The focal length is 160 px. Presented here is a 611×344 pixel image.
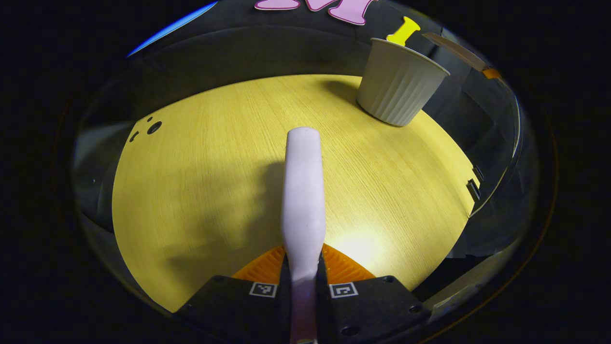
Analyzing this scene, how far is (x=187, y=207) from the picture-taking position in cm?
15.4

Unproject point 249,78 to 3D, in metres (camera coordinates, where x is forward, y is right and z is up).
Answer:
(0.303, -0.138, 0.268)

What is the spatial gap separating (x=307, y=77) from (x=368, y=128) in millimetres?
245

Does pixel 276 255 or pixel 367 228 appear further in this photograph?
pixel 367 228

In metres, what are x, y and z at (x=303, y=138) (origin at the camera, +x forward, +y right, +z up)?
(0.135, -0.002, 0.034)

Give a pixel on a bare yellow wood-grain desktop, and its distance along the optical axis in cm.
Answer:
(199, 191), 16.7 cm

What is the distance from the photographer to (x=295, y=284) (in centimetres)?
8.2

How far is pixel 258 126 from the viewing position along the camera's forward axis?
0.231 meters

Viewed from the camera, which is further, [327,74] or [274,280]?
[327,74]

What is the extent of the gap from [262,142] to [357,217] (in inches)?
6.87

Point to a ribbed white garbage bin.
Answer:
(399, 83)

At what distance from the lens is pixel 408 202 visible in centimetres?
19.6

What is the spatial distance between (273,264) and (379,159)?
224 millimetres

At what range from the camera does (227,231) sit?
15.0 centimetres

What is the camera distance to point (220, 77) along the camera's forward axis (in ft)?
0.816

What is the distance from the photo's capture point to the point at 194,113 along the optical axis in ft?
0.768

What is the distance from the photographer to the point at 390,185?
20.7 cm

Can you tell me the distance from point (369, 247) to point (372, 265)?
29 millimetres

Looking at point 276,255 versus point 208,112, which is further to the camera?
point 208,112
